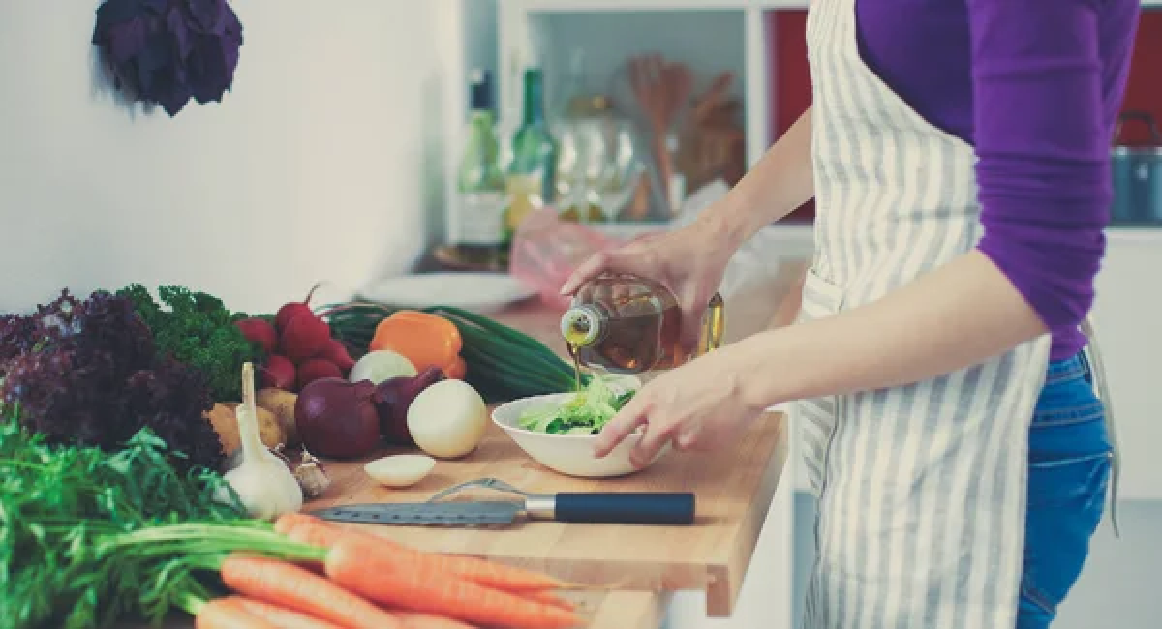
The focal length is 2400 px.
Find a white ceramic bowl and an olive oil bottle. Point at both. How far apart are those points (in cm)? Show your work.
White ceramic bowl: pixel (566, 446), depth ≈ 206.2 cm
Olive oil bottle: pixel (632, 326), depth ≈ 221.8 cm
Difference across the image ≈ 11.9 cm
Depth difference = 221.8 - 206.2 = 15.6 cm
Straight-line distance = sqrt(difference across the image^2 + depth difference^2) = sqrt(11.9^2 + 15.6^2) = 19.6 cm
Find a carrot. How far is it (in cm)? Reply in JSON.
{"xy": [438, 560], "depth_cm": 179.3}
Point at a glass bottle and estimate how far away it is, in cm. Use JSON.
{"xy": [481, 180], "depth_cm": 330.9}
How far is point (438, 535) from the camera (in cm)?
194.9
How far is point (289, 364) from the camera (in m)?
2.30
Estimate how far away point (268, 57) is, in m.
2.65
